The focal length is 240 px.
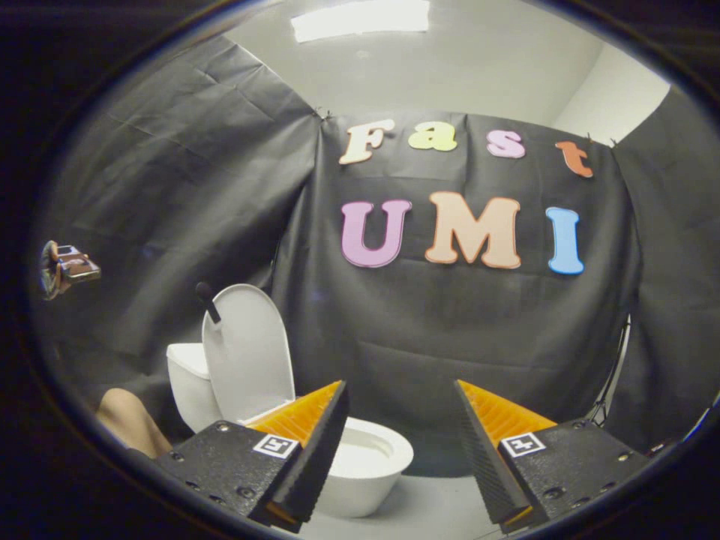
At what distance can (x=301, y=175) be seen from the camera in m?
1.102

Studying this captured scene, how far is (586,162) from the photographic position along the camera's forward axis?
2.128 feet

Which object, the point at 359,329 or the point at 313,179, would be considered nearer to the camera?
the point at 359,329

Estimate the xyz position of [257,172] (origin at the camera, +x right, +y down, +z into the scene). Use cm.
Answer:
(-47.9, -48.9, 92.2)

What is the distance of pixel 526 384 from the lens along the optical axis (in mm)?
593

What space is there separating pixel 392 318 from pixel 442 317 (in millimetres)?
174

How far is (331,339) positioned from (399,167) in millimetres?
866

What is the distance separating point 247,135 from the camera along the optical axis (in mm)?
852

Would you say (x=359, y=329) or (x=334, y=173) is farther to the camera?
(x=334, y=173)

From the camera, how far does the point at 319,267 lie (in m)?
0.979

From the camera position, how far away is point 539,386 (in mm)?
571

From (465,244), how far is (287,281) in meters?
0.709

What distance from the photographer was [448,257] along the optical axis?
80.3cm

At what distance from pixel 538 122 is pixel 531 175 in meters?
1.282

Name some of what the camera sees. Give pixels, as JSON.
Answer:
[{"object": "tank", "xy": [187, 382]}, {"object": "toilet", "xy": [363, 464]}]

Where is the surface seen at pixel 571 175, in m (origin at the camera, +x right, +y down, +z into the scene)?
(0.908, -0.514, 0.677)

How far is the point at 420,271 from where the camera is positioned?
831mm

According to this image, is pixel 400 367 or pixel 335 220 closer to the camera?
pixel 400 367
